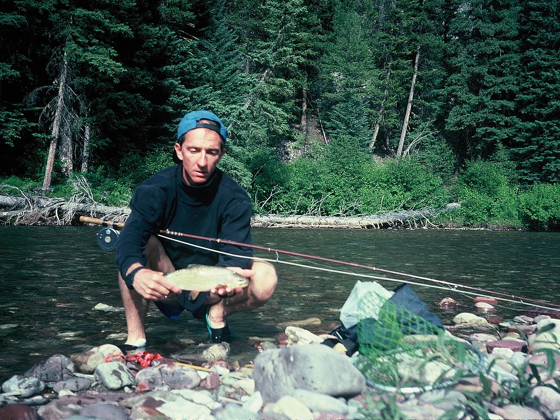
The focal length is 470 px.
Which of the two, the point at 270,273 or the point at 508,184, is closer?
the point at 270,273

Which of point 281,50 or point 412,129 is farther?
point 412,129

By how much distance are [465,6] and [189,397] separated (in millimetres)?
48261

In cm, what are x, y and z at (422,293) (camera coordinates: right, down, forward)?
(212, 123, 689)

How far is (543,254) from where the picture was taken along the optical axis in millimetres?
13277

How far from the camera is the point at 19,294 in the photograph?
235 inches

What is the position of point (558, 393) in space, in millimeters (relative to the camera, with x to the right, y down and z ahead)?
(1534, 1009, 2524)

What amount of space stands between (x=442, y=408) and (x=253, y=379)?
1.24 metres

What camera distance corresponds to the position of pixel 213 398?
2852 millimetres

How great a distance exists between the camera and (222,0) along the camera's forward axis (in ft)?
108

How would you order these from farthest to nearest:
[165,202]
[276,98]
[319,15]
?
1. [319,15]
2. [276,98]
3. [165,202]

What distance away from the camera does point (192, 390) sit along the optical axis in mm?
3072

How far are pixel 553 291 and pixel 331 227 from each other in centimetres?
1618

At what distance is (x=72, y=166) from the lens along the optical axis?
23.4 meters

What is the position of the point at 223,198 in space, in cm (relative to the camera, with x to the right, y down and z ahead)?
(-47, -10, 395)

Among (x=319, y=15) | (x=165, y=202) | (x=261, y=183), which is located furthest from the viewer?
(x=319, y=15)

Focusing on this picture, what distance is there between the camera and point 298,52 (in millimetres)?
39151

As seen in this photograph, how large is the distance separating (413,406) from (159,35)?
26.0 metres

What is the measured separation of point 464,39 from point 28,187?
36786 mm

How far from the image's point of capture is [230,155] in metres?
26.4

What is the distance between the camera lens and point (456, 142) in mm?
41016

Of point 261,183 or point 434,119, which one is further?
point 434,119

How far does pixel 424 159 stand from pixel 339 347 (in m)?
38.5
